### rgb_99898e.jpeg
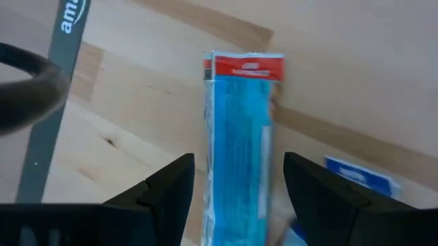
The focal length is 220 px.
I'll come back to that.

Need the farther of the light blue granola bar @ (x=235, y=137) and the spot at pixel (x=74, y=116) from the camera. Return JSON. {"estimate": "spot at pixel (x=74, y=116)"}
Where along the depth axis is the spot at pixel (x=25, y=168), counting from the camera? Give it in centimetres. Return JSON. {"estimate_cm": 18.0}
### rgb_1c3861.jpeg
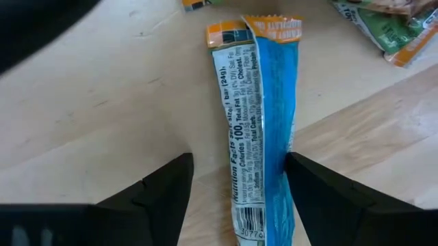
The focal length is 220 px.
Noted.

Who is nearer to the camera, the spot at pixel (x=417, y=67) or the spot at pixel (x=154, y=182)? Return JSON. {"estimate": "spot at pixel (x=154, y=182)"}
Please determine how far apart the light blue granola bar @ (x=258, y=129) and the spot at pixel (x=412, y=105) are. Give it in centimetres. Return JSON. {"estimate_cm": 9.9}
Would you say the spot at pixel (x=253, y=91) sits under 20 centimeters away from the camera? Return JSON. {"estimate": true}
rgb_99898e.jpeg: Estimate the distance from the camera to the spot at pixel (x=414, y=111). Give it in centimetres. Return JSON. {"estimate_cm": 9.8}
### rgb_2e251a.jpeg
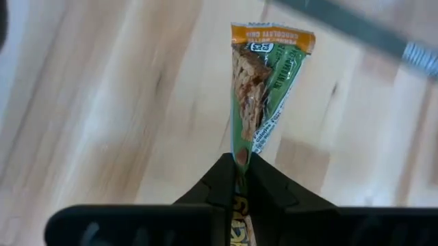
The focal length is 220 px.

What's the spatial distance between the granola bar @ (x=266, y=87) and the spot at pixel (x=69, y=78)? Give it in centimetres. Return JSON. {"estimate_cm": 11.9}
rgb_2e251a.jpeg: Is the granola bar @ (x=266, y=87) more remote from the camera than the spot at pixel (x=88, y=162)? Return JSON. {"estimate": false}
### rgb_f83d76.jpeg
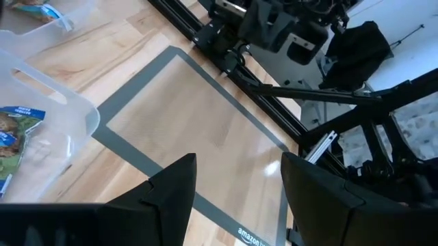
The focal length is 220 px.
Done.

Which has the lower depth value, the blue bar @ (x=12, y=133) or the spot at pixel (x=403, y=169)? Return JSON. {"estimate": "blue bar @ (x=12, y=133)"}
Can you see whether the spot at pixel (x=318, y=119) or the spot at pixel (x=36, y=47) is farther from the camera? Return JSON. {"estimate": "spot at pixel (x=318, y=119)"}
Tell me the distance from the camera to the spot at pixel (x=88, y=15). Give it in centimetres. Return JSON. {"estimate_cm": 39.7}
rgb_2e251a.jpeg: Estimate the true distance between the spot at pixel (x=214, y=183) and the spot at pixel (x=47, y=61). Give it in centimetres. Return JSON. {"estimate_cm": 13.2}
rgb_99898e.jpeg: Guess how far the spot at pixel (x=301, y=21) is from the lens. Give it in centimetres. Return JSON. {"estimate_cm": 10.9}
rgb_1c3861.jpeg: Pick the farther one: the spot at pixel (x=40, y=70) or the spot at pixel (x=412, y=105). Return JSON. {"estimate": "spot at pixel (x=412, y=105)"}
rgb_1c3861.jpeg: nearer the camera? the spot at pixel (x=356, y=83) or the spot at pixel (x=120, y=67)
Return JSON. {"estimate": "spot at pixel (x=120, y=67)"}
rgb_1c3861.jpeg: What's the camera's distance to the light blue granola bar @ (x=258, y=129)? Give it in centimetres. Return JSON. {"estimate_cm": 9.2}
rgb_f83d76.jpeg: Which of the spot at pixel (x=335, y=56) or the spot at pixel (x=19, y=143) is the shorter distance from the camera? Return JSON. {"estimate": "spot at pixel (x=19, y=143)"}
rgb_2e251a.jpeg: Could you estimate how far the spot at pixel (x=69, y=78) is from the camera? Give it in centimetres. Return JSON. {"estimate_cm": 13.5}
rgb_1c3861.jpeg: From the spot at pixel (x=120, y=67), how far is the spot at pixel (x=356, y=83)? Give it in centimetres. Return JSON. {"estimate_cm": 11.1}
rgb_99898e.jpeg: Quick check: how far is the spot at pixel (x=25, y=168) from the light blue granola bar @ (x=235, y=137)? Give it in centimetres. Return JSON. {"estimate_cm": 18.5}
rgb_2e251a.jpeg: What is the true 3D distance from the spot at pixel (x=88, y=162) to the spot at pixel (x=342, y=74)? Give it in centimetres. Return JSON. {"estimate_cm": 19.7}
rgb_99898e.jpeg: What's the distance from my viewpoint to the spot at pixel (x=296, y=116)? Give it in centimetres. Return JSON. {"estimate_cm": 11.4}
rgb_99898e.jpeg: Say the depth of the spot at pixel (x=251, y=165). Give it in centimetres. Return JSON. {"estimate_cm": 10.7}
